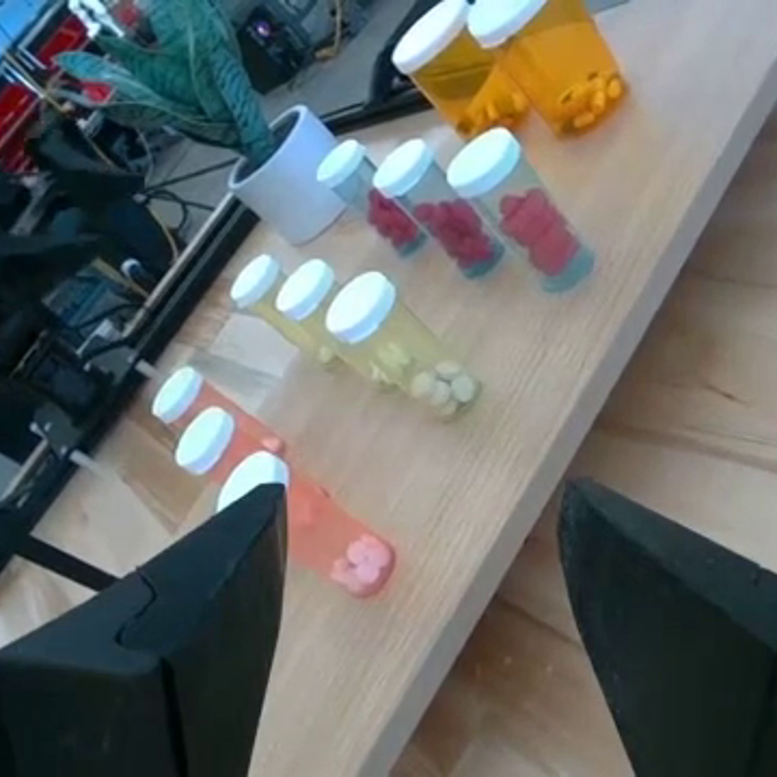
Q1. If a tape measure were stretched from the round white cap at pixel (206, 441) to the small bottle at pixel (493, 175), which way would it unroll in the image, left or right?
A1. right

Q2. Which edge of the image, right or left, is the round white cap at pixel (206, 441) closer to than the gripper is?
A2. left

